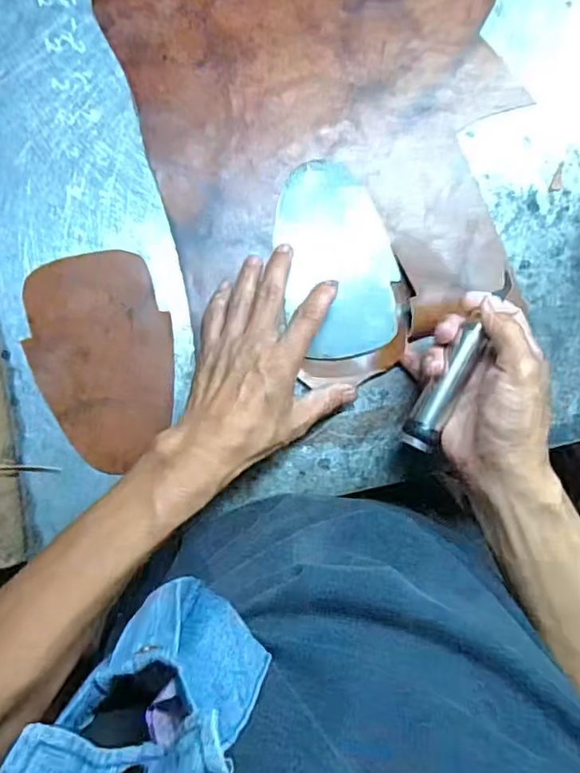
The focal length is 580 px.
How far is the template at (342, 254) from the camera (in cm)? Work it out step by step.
Endpoints: (319, 160), (354, 357)
True span ≈ 16.0 cm
Span in pixels = √((354 - 319)² + (357 - 160)²) = 200 px
Distance from the camera = focal length · true span / span in pixels = 580 · 16.0 / 200 = 46.4 cm
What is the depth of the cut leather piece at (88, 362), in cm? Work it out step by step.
Endpoints: (107, 250), (109, 474)
True span ≈ 17.1 cm
Span in pixels = √((109 - 107)² + (474 - 250)²) = 224 px
Distance from the camera = focal length · true span / span in pixels = 580 · 17.1 / 224 = 44.3 cm
